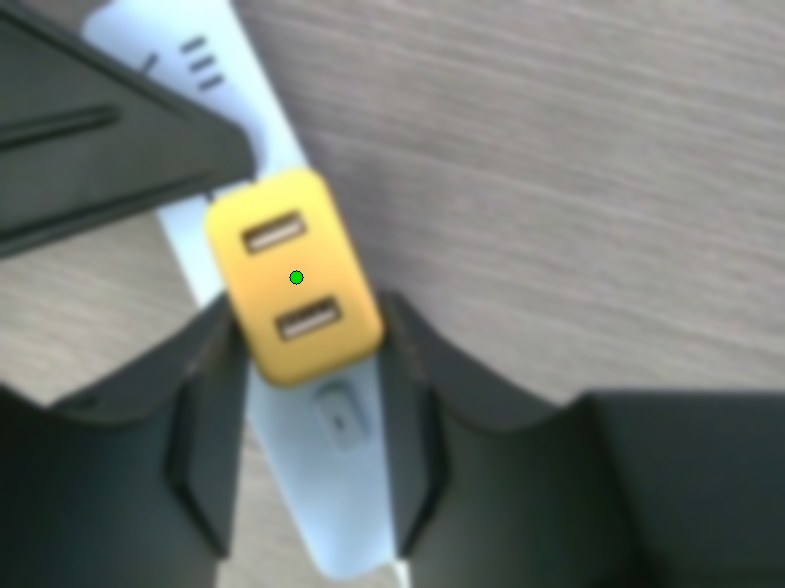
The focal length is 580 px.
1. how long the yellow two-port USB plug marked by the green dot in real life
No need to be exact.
43 mm
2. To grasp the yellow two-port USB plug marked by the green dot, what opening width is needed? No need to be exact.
28 mm
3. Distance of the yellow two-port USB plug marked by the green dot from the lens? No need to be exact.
120 mm
